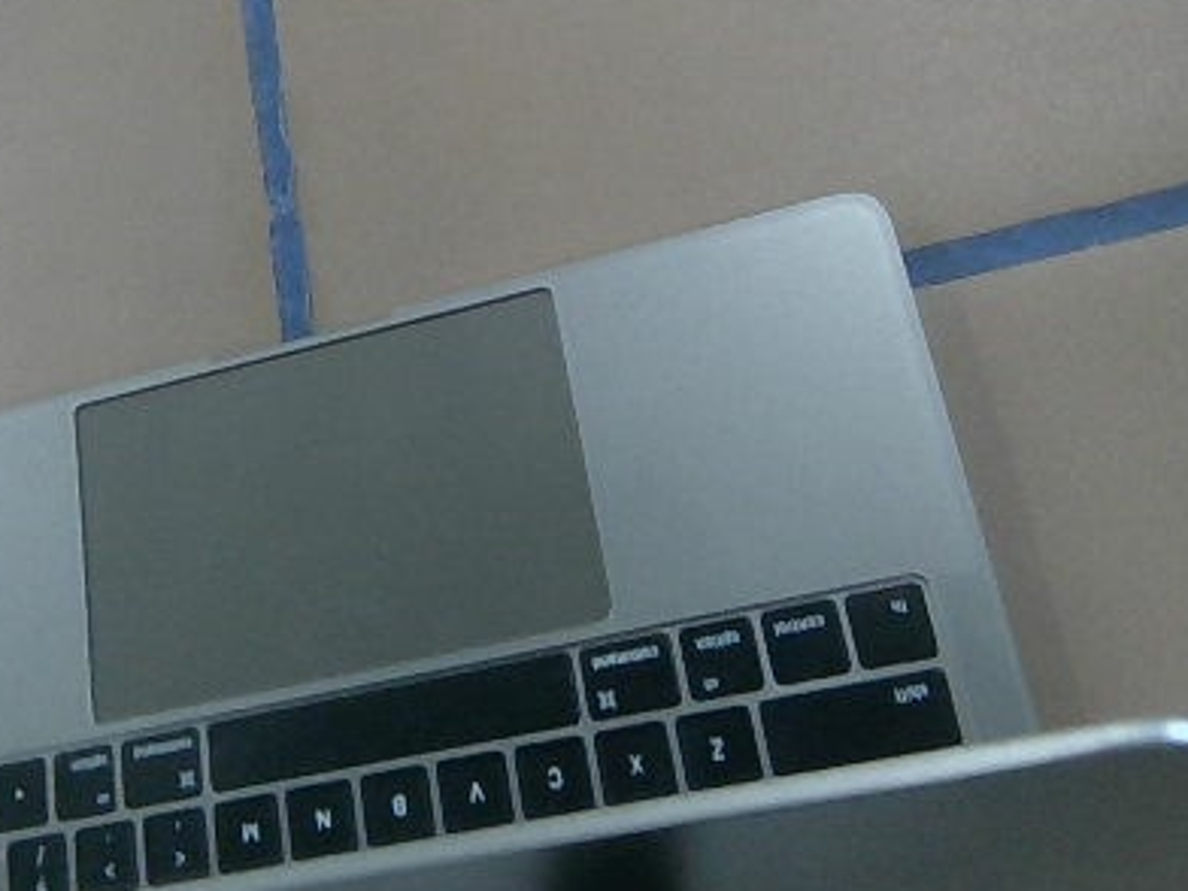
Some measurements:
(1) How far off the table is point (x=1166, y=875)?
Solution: Its height is 169 mm.
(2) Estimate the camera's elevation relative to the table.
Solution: The camera is at 335 mm.
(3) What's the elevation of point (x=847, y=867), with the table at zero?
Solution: It's 178 mm up.
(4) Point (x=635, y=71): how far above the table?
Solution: It's 0 mm up.
